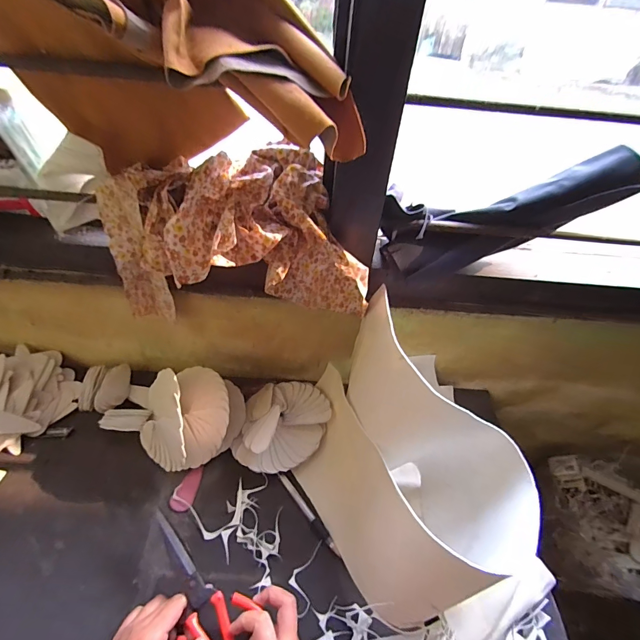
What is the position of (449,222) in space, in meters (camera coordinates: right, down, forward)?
(0.164, -0.123, 0.460)

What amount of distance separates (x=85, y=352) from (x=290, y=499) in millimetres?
404

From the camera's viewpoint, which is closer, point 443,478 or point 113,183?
point 113,183

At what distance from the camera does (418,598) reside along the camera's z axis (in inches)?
15.06

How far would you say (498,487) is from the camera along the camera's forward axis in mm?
422

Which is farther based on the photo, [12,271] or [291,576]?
[12,271]

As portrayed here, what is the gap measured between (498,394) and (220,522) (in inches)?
19.51

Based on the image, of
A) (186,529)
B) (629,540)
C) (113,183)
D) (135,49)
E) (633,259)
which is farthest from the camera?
(629,540)

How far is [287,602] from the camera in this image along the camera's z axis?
1.243ft

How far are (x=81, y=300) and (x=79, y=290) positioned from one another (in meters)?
0.018

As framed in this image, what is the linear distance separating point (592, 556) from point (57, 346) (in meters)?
1.025

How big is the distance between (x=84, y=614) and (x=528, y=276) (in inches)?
26.55

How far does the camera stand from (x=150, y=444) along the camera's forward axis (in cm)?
51.8

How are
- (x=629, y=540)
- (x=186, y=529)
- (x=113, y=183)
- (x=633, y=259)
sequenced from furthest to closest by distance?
(x=629, y=540), (x=633, y=259), (x=186, y=529), (x=113, y=183)

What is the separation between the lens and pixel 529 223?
1.498 feet

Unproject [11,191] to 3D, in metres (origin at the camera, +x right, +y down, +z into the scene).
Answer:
(-0.383, -0.159, 0.454)

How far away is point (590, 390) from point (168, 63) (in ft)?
2.559

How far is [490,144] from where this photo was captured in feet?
3.487

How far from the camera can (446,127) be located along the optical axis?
1128 mm

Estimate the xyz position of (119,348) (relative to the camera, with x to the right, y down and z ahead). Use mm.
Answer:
(-327, 46, 593)

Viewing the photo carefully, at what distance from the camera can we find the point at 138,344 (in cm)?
59.0

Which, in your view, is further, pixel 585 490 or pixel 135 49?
pixel 585 490

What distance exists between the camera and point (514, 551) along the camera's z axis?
40.5 cm
